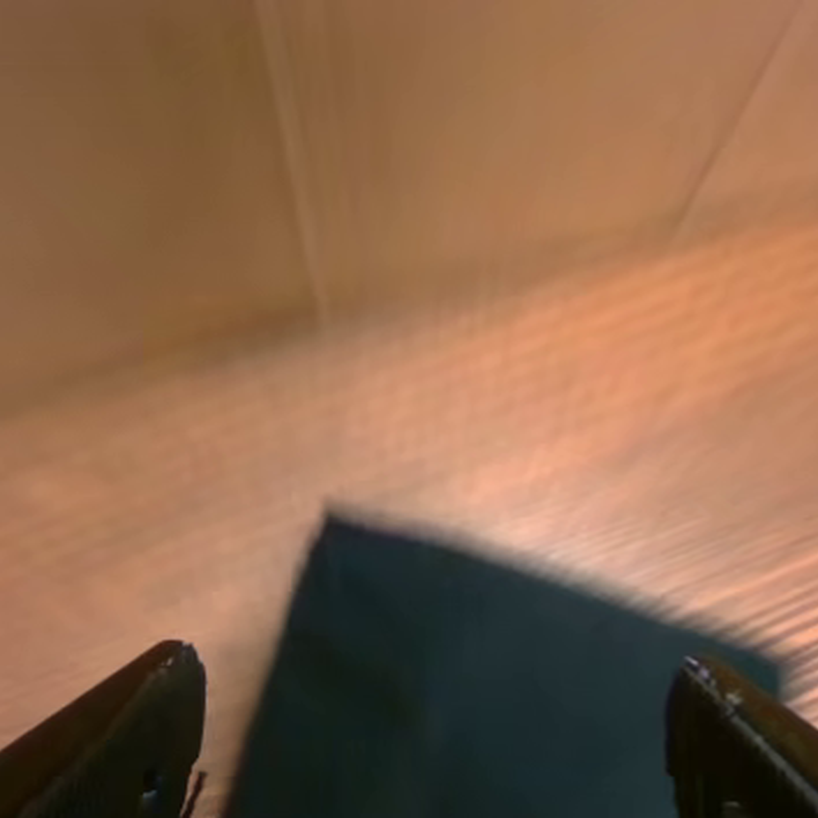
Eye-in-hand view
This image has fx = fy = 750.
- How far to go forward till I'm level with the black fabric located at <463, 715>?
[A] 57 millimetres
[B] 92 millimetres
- B
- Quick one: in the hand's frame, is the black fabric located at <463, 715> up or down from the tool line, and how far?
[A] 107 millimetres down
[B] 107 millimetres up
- A
